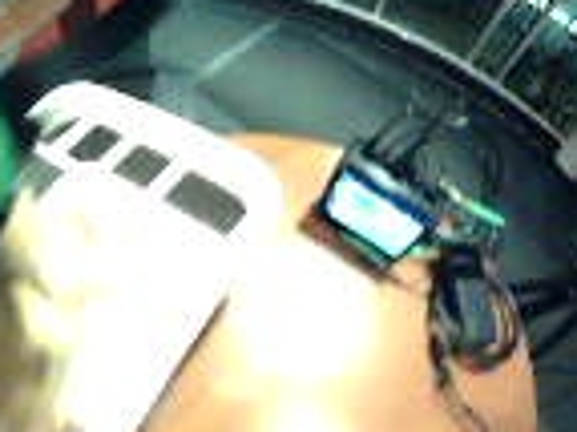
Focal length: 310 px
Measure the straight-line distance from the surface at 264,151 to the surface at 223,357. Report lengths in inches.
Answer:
Looks like 10.7 in.
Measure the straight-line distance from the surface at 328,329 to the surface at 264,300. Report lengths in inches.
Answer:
Looks like 3.0 in.
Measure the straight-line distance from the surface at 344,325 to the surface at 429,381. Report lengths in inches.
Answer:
Looks like 4.6 in.
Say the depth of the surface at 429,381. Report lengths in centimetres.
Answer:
I'd estimate 29.3 cm.
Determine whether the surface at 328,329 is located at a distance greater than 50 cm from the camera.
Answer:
No.
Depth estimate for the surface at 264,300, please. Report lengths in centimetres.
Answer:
That's 32.2 cm.
